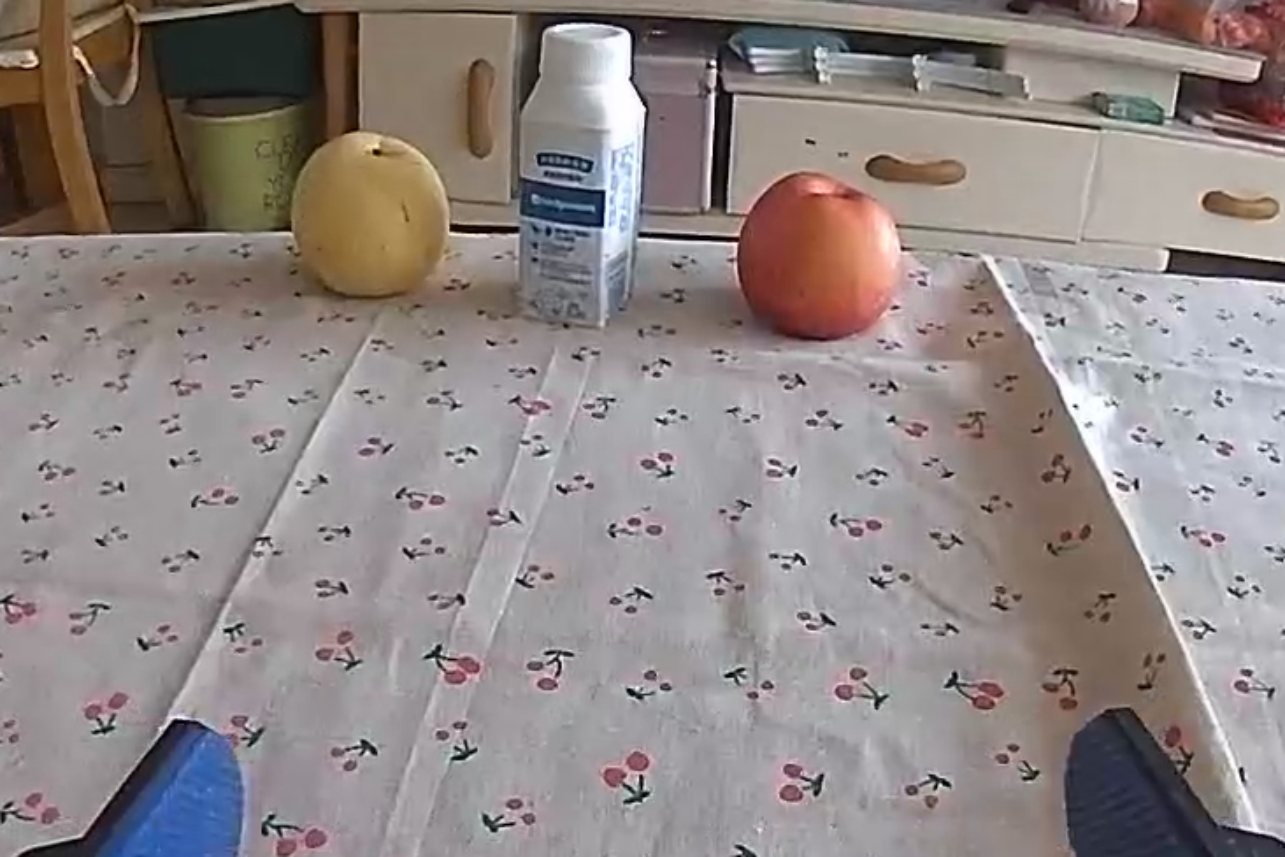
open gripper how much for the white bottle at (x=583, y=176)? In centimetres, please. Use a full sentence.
The white bottle at (x=583, y=176) is roughly 5.6 centimetres across.
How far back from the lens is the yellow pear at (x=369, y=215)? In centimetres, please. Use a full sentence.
The camera is separated from the yellow pear at (x=369, y=215) by 49.3 centimetres.
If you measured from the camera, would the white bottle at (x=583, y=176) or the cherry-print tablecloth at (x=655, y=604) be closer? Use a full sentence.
Comparing the white bottle at (x=583, y=176) and the cherry-print tablecloth at (x=655, y=604), the smaller distance from the camera belongs to the cherry-print tablecloth.
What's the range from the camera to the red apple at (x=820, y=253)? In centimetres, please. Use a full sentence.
The red apple at (x=820, y=253) appears at a camera distance of 47.9 centimetres.
